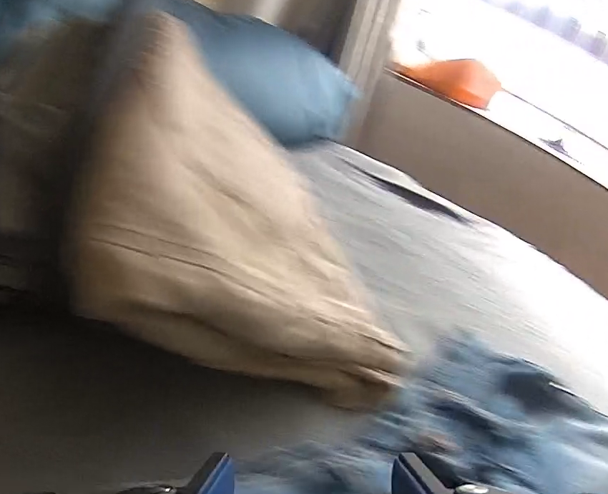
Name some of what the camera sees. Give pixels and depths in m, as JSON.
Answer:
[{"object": "jeans", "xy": [458, 459], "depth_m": 0.267}, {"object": "folded beige trousers", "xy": [194, 238], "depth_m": 0.225}]

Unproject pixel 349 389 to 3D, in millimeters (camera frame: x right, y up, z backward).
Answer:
(27, -83, -303)

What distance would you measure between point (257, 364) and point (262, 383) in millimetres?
35

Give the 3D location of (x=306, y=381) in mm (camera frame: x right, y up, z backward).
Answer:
(1, -74, -288)

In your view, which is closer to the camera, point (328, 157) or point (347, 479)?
point (347, 479)

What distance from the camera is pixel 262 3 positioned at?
144.1cm

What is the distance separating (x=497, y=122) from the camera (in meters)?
1.47

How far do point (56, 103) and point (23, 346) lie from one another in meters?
0.13

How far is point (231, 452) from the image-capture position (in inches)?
9.42

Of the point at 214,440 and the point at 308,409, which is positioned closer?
the point at 214,440

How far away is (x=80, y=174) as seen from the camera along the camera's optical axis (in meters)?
0.22

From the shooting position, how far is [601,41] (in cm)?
181.4

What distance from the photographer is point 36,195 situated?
228 mm

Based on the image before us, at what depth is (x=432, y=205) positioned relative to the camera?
2.575ft

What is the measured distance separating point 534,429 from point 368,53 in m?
1.31

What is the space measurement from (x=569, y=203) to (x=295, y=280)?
53.07 inches

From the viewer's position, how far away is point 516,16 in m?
1.95

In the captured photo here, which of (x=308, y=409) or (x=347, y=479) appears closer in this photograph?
(x=347, y=479)
